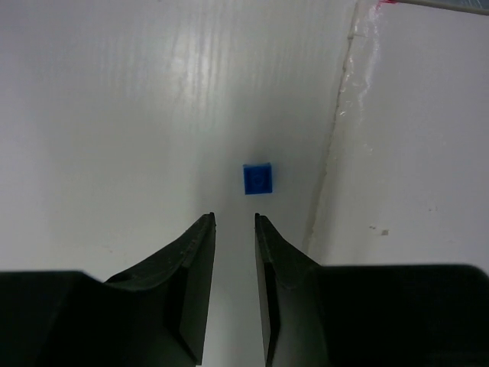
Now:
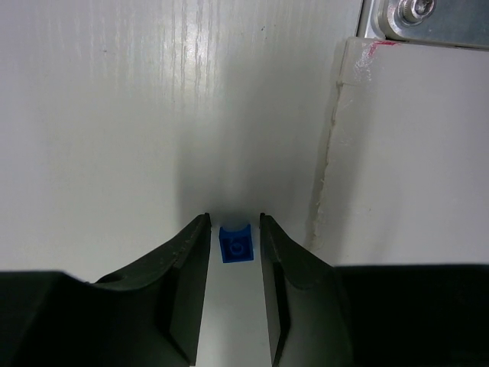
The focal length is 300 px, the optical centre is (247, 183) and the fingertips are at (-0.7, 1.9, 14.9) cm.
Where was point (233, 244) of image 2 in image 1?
[254, 176]
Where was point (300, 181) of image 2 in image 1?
[313, 123]
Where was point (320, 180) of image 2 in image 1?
[332, 121]
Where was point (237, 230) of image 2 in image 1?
[257, 165]
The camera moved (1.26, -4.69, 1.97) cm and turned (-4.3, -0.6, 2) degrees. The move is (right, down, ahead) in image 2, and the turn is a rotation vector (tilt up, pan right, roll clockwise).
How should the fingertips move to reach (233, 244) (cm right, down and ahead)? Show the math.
Match in image 1: (254, 176)
Lens distortion: small
Corrected for the turn = (254, 176) rotated by (4.3, 0.6, -2) degrees = (257, 153)
Parallax in y = 153 - 244 = -91 px
Pixels from centre = 153 - 183 = -30 px
Depth = (focal length * move down - pixels from centre * move ahead) / parallax = (300 * (-4.69) - (-30) * 1.97) / (-91) = (-1407 - (-59.1)) / (-91) = -1347.9 / (-91) = 14.8 cm
Right of the camera = (x - centre x) * depth / focal length = (233 - 247) * 14.8 / 300 = -0.7 cm
Down from the camera = (y - centre y) * depth / focal length = (244 - 183) * 14.8 / 300 = 3.0 cm
Offset = (right, down, depth) - fingertips = (-0.7, 3.0, 14.8) - (-0.7, 1.9, 14.9) = (0.0, 1.1, -0.1) cm
Would closing now pinch that exact spot? yes
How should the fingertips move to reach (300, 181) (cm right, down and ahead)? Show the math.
Match in image 1: (313, 123)
Lens distortion: small
Corrected for the turn = (313, 123) rotated by (4.3, 0.6, -2) degrees = (315, 97)
Parallax in y = 97 - 181 = -84 px
Pixels from centre = 97 - 183 = -86 px
Depth = (focal length * move down - pixels from centre * move ahead) / parallax = (300 * (-4.69) - (-86) * 1.97) / (-84) = (-1407 - (-169.42)) / (-84) = -1237.58 / (-84) = 14.7 cm
Right of the camera = (x - centre x) * depth / focal length = (300 - 247) * 14.7 / 300 = 2.6 cm
Down from the camera = (y - centre y) * depth / focal length = (181 - 183) * 14.7 / 300 = -0.1 cm
Offset = (right, down, depth) - fingertips = (2.6, -0.1, 14.7) - (-0.7, 1.9, 14.9) = (3.3, -2.0, -0.2) cm
Would closing now pinch that exact spot? maybe
